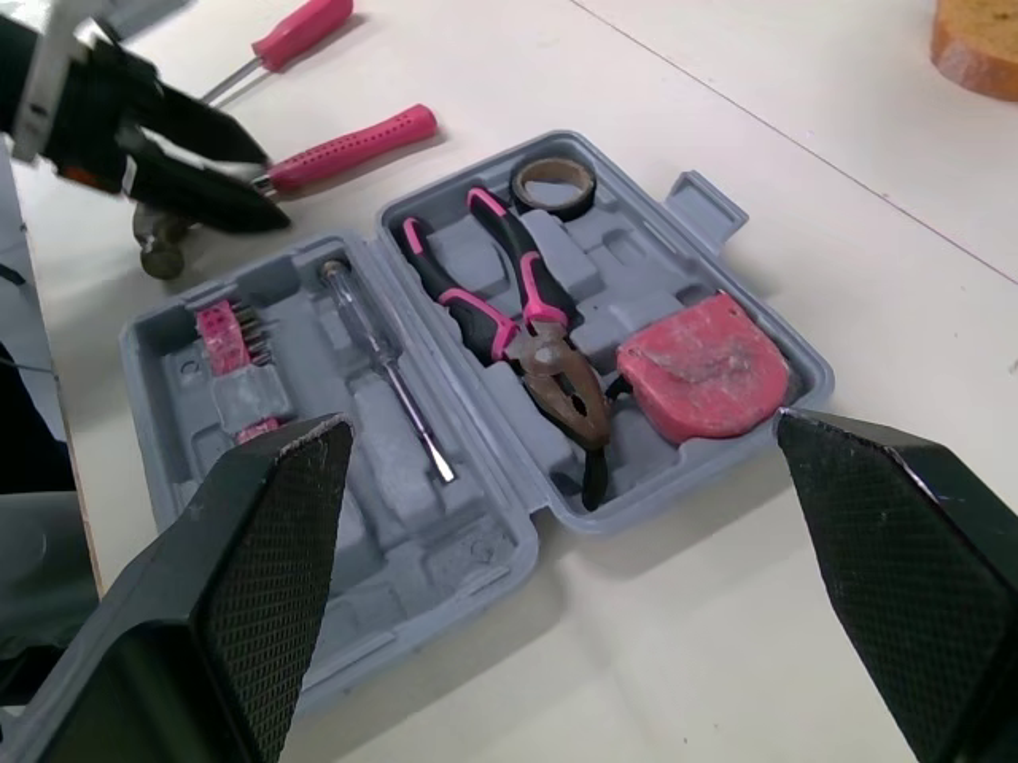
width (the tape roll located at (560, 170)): 1.7 inches.
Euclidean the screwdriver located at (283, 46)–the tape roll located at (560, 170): 9.7 inches.
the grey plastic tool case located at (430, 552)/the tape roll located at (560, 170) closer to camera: The grey plastic tool case.
